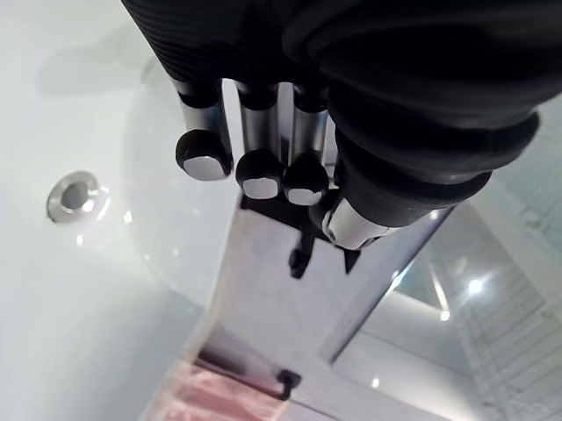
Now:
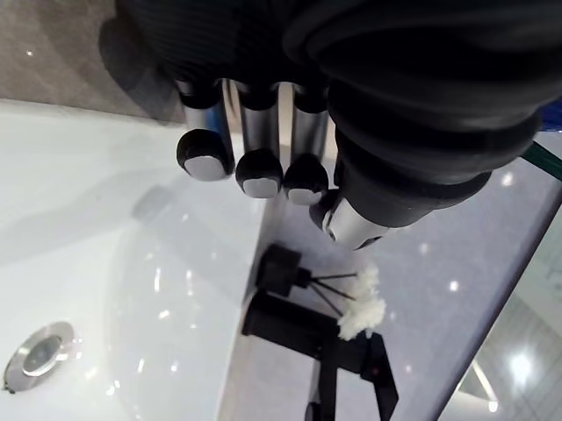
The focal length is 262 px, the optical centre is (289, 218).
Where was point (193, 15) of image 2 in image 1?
on the gripper
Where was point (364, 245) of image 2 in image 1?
on the gripper
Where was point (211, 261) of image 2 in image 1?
hidden
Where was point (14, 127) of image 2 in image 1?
out of view
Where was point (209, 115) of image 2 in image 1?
on the gripper
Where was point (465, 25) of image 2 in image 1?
on the gripper
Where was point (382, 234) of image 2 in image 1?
on the gripper
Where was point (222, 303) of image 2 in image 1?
hidden
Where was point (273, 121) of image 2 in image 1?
on the gripper
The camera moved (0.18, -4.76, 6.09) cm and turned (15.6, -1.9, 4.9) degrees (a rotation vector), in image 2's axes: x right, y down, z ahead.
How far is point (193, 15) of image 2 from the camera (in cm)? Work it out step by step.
Same point in image 1: it moves with the camera, so can't triangulate
Estimated depth ≈ 6.3 cm
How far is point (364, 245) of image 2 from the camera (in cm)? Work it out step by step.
Same point in image 1: it moves with the camera, so can't triangulate
Estimated depth ≈ 11.9 cm
